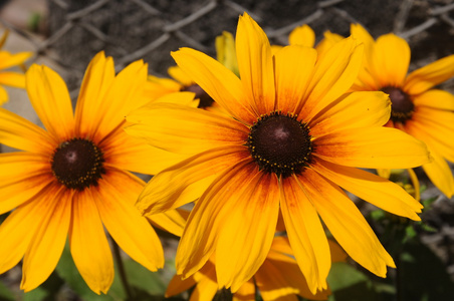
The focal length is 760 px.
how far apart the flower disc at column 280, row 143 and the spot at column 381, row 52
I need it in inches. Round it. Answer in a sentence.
In the real scene, the flower disc at column 280, row 143 and the spot at column 381, row 52 are separated by 3 inches, point to point.
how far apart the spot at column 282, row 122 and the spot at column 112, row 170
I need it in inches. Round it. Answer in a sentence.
In the real scene, the spot at column 282, row 122 and the spot at column 112, row 170 are separated by 3 inches, point to point.
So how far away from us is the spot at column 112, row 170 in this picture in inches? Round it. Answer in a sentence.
Measured from the camera, the spot at column 112, row 170 is 11 inches away.
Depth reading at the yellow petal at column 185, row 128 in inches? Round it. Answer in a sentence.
Relative to the camera, the yellow petal at column 185, row 128 sits at a depth of 9 inches.
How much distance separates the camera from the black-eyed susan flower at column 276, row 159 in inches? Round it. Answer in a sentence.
The black-eyed susan flower at column 276, row 159 is at a depth of 10 inches.
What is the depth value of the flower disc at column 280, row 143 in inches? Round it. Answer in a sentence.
In camera coordinates, the flower disc at column 280, row 143 has a depth of 10 inches.
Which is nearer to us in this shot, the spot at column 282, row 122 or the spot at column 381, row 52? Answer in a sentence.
Between the spot at column 282, row 122 and the spot at column 381, row 52, the lens is nearest to the spot at column 282, row 122.
